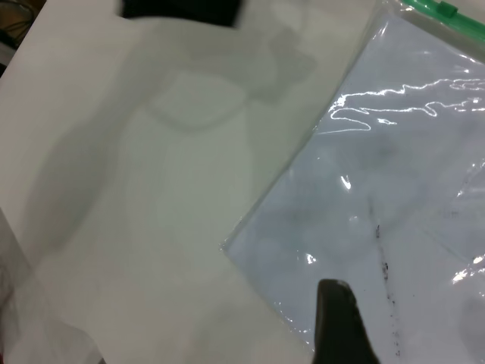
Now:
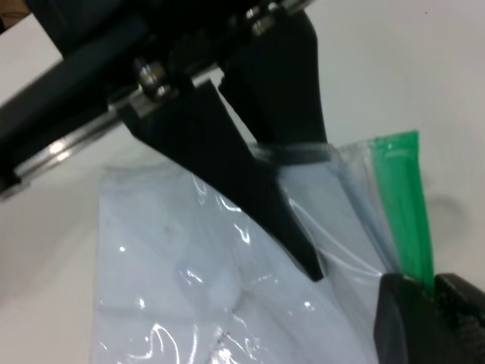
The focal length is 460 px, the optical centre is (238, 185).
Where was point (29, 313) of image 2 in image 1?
[149, 229]
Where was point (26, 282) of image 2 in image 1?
[138, 210]
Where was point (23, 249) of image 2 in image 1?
[126, 190]
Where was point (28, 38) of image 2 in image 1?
[64, 36]
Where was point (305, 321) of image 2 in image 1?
[344, 157]
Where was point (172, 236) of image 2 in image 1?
[230, 139]
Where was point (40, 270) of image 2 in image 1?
[145, 199]
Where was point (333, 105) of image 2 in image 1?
out of view
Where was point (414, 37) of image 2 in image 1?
out of view
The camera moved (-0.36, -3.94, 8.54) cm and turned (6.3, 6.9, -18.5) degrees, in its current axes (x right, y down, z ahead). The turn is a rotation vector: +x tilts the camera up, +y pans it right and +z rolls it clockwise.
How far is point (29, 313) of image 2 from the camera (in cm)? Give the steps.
In image 1: (149, 229)
Lens distortion: small
Without the rotation = (149, 229) rotated by (-6.3, -6.9, 18.5) degrees = (71, 241)
Shift in y = 241 - 313 = -72 px
Pixels from centre = 241 - 185 = 56 px
Depth = (focal length × move down - pixels from centre × move ahead) / shift = (460 × (-3.94) - 56 × 8.54) / (-72) = (-1812.4 - 478.24) / (-72) = -2290.64 / (-72) = 31.8 cm
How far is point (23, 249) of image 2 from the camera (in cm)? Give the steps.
In image 1: (126, 190)
Lens distortion: small
Without the rotation = (126, 190) rotated by (-6.3, -6.9, 18.5) degrees = (62, 195)
Shift in y = 195 - 249 = -54 px
Pixels from centre = 195 - 185 = 10 px
Depth = (focal length × move down - pixels from centre × move ahead) / shift = (460 × (-3.94) - 10 × 8.54) / (-54) = (-1812.4 - 85.4) / (-54) = -1897.8 / (-54) = 35.1 cm
